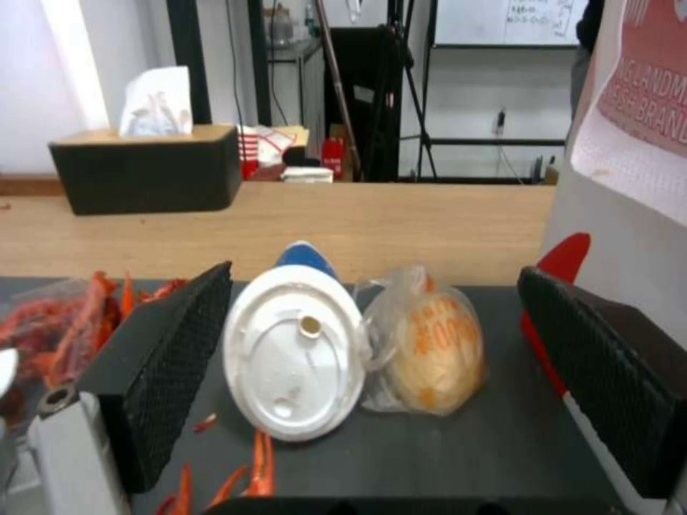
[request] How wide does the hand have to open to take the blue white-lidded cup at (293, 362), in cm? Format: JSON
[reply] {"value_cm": 8.7}
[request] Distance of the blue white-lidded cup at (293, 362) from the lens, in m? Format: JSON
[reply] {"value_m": 0.207}
